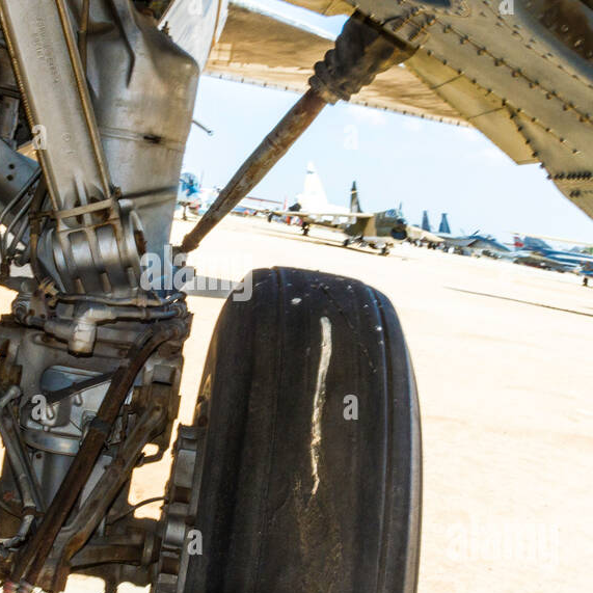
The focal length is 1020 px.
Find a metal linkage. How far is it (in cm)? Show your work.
Location: (321, 93)
Opposite edges: (181, 247), (383, 31)
Apparent size = √((383 - 181)² + (247 - 31)²) = 296 px
True size ≈ 57.3 cm
Distance = focal length · true size / apparent size = 1020 · 57.3 / 296 = 197.5 cm
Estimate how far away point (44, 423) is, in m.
1.855
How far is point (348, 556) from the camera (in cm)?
155.1
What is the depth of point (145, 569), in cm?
172.6
